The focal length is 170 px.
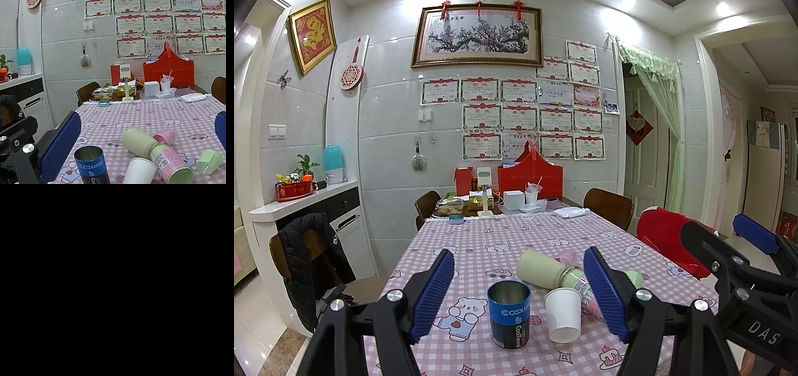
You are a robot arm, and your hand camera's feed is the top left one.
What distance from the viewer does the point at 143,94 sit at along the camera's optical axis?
1201 millimetres

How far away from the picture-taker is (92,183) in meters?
0.344

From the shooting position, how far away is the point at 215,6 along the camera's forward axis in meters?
1.247

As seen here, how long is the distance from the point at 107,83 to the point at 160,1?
2.993 ft

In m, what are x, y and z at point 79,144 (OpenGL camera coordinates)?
(-0.131, -0.198, -0.612)

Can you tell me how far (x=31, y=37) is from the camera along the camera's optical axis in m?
1.661

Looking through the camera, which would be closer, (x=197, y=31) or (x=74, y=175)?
(x=74, y=175)

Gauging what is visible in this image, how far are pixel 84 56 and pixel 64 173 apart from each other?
131.0 cm

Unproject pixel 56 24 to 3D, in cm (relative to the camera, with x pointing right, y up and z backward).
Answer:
(-61.2, 66.2, -160.1)

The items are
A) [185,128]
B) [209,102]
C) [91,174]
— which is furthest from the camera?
[209,102]

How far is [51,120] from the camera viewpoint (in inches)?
73.07

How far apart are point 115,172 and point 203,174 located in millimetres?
236

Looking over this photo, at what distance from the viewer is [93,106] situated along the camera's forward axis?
41.01 inches

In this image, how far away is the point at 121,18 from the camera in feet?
4.801

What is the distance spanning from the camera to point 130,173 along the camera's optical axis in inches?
14.00

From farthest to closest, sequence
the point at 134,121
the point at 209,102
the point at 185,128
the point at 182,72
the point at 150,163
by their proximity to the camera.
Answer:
1. the point at 182,72
2. the point at 209,102
3. the point at 134,121
4. the point at 185,128
5. the point at 150,163

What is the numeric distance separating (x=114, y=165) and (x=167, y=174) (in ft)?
0.612

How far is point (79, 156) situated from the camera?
0.371 metres

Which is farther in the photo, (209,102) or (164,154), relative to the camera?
(209,102)

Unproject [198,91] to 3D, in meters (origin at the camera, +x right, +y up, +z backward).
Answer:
(0.608, -0.007, -1.120)

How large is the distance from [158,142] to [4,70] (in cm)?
137.3

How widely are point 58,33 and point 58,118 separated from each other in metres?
0.910

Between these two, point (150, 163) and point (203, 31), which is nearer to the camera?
point (150, 163)
